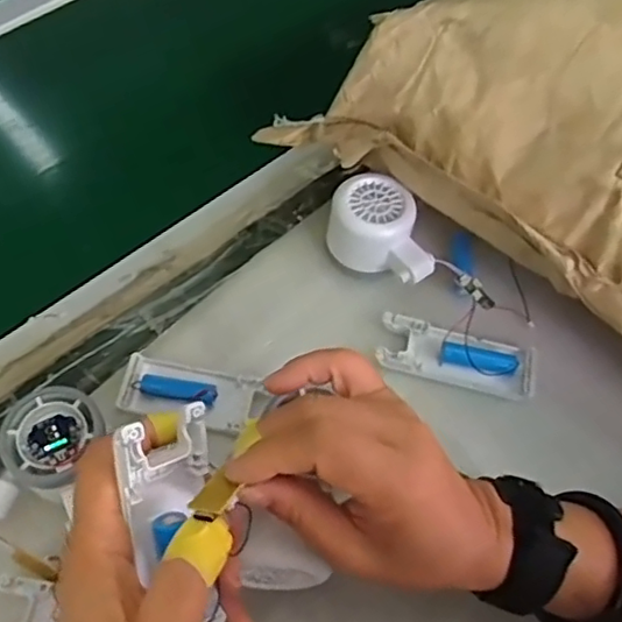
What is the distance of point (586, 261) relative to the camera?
15.02 inches

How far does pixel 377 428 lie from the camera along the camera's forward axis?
26.9 cm

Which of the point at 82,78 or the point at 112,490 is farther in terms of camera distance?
the point at 82,78

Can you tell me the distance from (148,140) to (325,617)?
57.8 centimetres

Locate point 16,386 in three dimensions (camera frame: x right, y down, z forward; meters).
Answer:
(-0.198, 0.051, 0.449)

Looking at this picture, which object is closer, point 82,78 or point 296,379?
point 296,379

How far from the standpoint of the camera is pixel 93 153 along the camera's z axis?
2.606 ft

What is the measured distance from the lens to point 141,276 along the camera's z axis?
1.645 feet

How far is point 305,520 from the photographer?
27.8 cm

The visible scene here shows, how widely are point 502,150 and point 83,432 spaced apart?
0.287 metres

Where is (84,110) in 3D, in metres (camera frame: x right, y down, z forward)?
(-0.262, -0.233, 0.779)

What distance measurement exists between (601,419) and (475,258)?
5.47 inches

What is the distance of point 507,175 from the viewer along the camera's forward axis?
386mm

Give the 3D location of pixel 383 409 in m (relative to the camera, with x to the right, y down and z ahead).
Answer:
(0.031, 0.042, 0.288)

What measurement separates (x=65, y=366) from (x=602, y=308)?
13.51 inches

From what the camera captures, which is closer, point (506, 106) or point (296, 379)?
point (296, 379)

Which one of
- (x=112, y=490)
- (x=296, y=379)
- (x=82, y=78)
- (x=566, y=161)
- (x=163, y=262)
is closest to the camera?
(x=112, y=490)

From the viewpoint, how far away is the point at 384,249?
1.519ft

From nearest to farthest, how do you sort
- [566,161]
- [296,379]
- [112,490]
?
[112,490], [296,379], [566,161]

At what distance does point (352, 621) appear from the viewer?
0.379 meters

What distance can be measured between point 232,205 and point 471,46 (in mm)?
227

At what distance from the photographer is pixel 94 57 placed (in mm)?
754

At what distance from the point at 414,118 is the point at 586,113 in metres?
0.099
